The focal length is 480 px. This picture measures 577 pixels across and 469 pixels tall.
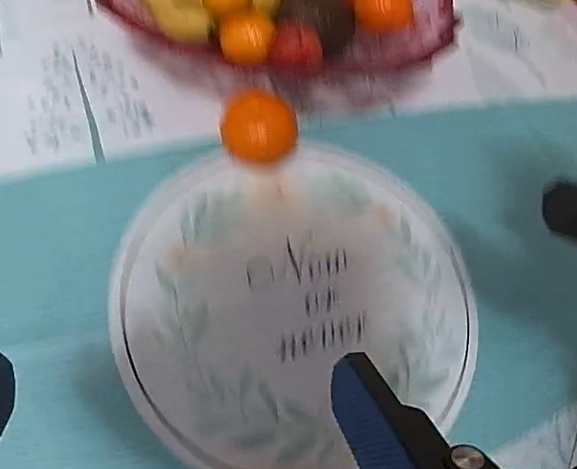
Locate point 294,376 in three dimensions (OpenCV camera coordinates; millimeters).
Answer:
(5, 68, 225)

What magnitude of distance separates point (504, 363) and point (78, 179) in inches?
10.72

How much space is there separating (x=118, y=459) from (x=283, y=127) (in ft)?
0.636

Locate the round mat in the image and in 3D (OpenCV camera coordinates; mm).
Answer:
(294, 321), at (4, 44, 239)

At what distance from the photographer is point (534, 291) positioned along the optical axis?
0.281 metres

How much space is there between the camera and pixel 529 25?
0.475 metres

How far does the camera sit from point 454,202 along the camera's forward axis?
303 mm

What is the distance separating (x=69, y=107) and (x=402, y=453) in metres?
0.292

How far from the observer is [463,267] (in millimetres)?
278

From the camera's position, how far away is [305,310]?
0.244 m

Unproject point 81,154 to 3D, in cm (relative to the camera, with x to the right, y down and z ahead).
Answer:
(-12.5, -5.0, 26.7)

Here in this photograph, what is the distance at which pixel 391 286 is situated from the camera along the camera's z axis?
0.857 ft

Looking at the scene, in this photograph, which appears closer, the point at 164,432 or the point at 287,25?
the point at 164,432

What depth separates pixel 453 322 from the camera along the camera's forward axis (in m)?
0.257

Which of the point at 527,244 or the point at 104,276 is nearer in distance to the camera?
the point at 104,276

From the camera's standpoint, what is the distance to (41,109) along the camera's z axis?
280mm

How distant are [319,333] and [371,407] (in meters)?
0.143

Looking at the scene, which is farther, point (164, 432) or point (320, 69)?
point (320, 69)
